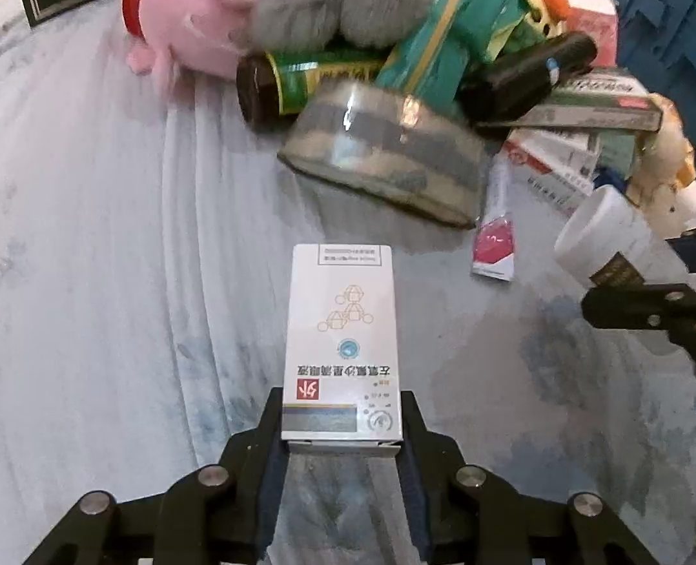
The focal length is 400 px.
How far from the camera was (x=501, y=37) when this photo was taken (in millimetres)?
219

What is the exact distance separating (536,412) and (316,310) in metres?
0.139

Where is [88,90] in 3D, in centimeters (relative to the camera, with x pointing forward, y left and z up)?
(23.5, 20.1, 15.4)

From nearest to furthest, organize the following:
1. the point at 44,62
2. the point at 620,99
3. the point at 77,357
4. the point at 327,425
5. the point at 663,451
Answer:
the point at 327,425, the point at 77,357, the point at 663,451, the point at 620,99, the point at 44,62

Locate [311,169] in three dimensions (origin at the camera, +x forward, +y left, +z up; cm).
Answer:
(19.9, 1.9, 5.9)

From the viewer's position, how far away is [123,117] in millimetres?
224

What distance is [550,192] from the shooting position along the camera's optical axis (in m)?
0.245

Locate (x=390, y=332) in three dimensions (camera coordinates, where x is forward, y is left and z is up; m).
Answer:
(0.106, -0.012, -0.013)

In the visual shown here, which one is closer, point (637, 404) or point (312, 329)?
point (312, 329)

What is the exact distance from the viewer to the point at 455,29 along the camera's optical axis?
7.11 inches

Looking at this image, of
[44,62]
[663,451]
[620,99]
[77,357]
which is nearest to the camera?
[77,357]

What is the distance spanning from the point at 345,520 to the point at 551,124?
0.264 meters

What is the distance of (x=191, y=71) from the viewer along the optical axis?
0.818 ft

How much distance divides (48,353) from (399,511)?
179 millimetres

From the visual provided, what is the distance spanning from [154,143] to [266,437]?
0.204 metres

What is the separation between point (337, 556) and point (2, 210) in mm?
272

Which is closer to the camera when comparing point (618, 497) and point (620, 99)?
point (618, 497)

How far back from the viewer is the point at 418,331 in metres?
0.188

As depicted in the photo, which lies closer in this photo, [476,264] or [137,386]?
[137,386]

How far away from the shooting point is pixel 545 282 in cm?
21.8

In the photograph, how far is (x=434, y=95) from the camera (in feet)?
0.642

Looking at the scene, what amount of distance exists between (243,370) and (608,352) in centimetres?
21.0

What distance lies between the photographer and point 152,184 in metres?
0.201
